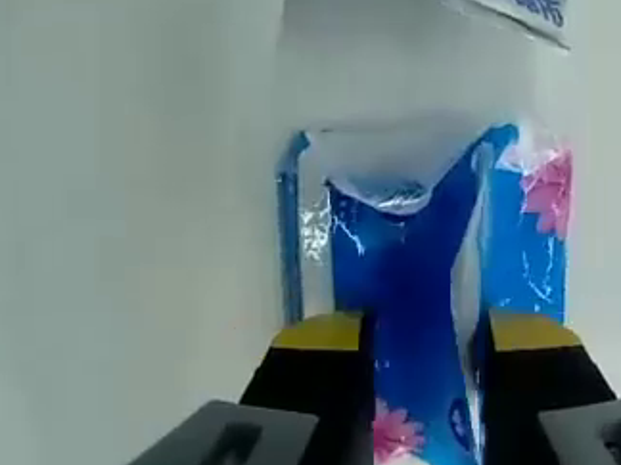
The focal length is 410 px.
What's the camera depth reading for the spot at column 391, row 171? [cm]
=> It's about 12.5 cm away.
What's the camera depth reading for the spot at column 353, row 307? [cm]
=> It's about 12.3 cm away.
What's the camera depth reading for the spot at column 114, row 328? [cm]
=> It's about 12.9 cm away.
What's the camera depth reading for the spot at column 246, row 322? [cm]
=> It's about 13.5 cm away.
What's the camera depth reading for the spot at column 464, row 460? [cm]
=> It's about 12.1 cm away.
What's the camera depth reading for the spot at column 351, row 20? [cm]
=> It's about 12.4 cm away.
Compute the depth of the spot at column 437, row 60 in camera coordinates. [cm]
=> The depth is 13.1 cm.
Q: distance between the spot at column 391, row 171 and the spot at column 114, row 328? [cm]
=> My estimate is 11.1 cm.
